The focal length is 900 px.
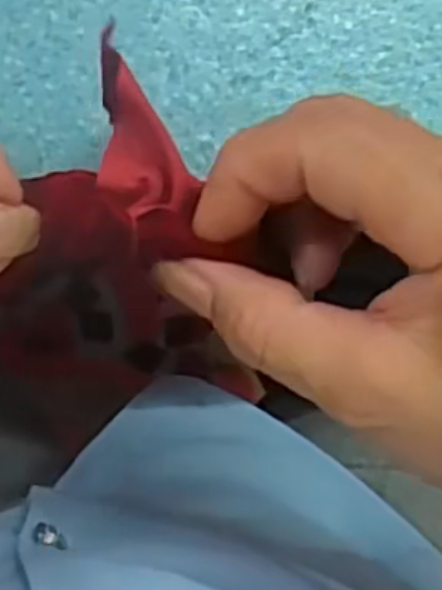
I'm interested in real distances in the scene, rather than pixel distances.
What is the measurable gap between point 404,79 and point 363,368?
12.3 centimetres

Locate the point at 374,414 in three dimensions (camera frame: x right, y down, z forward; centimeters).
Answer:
(3.2, 2.5, 19.2)

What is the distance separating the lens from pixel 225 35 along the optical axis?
0.882ft

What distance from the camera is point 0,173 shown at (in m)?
0.206

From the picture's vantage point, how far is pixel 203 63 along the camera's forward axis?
268 mm

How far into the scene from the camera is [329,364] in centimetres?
19.4

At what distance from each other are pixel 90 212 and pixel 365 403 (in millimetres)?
77

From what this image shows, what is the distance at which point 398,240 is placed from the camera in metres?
0.185

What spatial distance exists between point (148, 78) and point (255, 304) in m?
0.095

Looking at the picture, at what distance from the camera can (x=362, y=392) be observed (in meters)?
0.192

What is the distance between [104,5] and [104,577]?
0.554 feet

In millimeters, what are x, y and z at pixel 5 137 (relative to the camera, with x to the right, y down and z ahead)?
(-63, -46, 258)

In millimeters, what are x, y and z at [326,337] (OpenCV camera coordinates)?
(23, 9, 196)

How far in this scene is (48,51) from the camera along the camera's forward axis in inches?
10.24

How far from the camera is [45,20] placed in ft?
0.852

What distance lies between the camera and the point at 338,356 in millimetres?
194

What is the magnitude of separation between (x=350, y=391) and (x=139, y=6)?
0.138 metres
